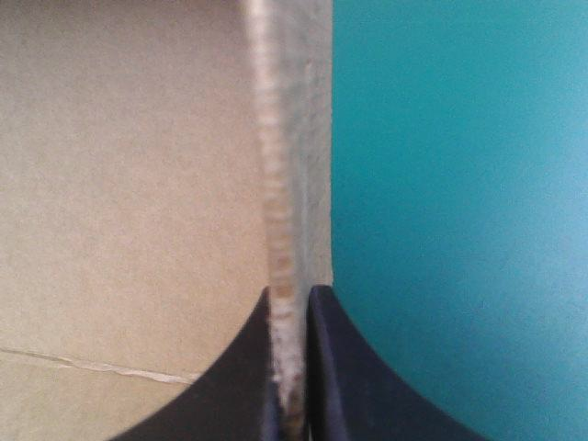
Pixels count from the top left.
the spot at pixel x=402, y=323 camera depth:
40.4 cm
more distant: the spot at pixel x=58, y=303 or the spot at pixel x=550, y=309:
the spot at pixel x=550, y=309
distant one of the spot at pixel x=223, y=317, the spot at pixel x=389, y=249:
the spot at pixel x=389, y=249
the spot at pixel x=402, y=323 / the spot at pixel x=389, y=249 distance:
7.1 cm
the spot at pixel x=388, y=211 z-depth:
45.4 cm
